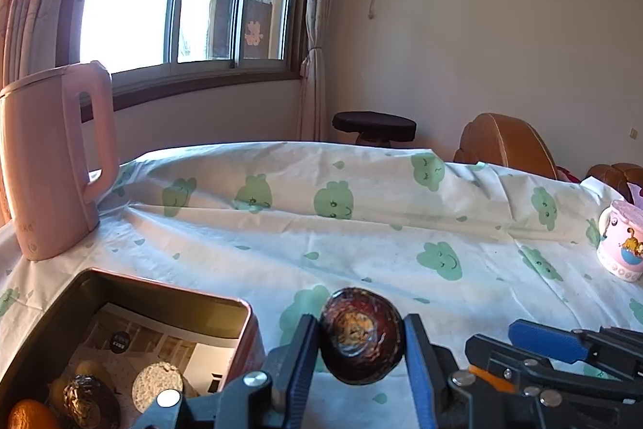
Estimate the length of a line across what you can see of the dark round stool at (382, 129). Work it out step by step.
Actual size ≈ 56.4 cm
Endpoints: (332, 124), (415, 133)
Apparent size = sqrt((415 - 332)^2 + (133 - 124)^2) = 83 px
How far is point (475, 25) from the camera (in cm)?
168.2
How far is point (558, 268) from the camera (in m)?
0.289
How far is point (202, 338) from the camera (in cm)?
17.1
